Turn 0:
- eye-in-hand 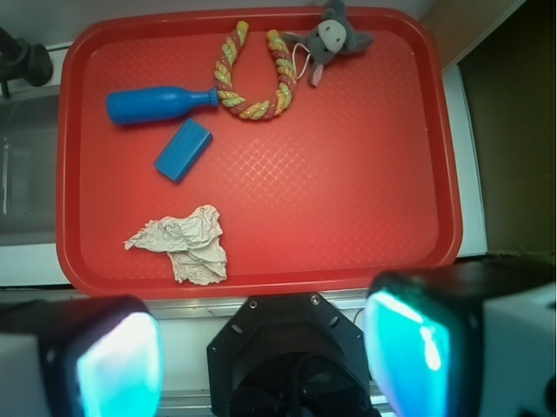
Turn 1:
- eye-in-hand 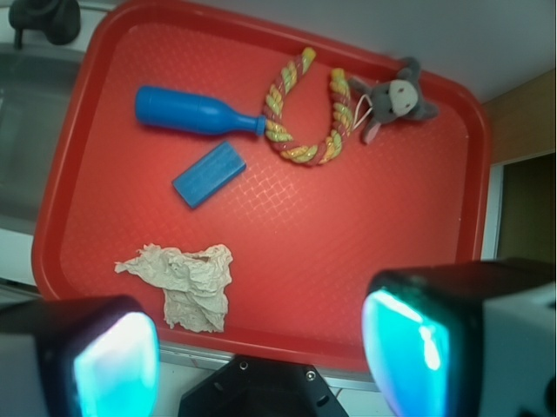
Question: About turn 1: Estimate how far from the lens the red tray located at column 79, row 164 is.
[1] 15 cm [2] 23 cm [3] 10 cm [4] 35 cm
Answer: [2] 23 cm

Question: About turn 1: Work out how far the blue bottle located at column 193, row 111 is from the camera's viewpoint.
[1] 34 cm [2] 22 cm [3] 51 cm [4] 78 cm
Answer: [2] 22 cm

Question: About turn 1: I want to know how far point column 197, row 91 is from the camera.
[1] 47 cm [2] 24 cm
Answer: [2] 24 cm

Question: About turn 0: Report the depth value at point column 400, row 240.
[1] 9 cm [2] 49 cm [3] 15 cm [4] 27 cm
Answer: [4] 27 cm

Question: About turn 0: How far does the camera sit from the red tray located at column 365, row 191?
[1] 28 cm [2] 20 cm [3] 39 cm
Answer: [1] 28 cm

